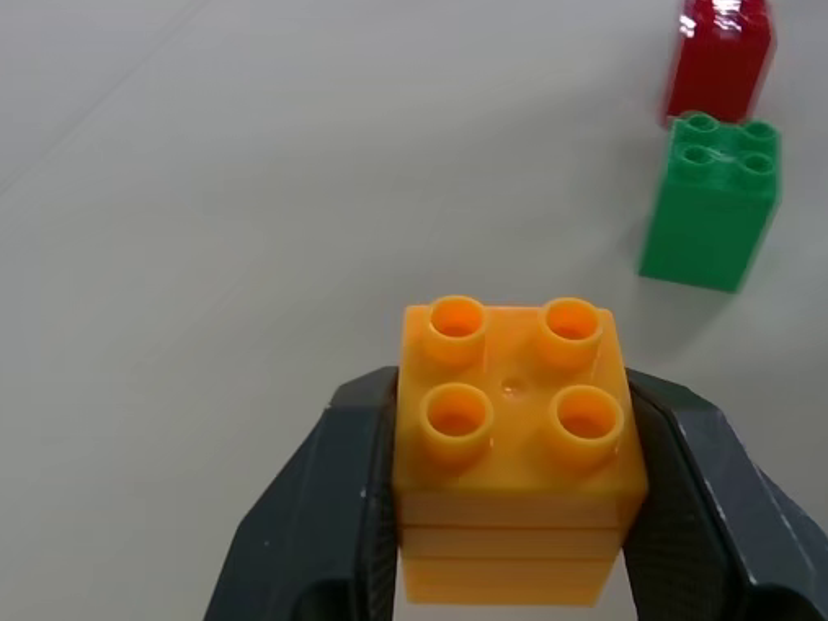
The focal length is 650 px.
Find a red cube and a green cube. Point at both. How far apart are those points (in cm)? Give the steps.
Red cube: pixel (725, 43), depth: about 24.7 cm
Green cube: pixel (717, 192), depth: about 18.8 cm
Gap across the image: about 7.7 cm
Depth gap = 24.7 - 18.8 = 5.9 cm
Distance = sqrt(gap across the image^2 + depth gap^2) = sqrt(7.7^2 + 5.9^2) = 9.7 cm
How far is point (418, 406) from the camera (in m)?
0.085
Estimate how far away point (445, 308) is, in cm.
9.1
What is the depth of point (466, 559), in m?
0.091
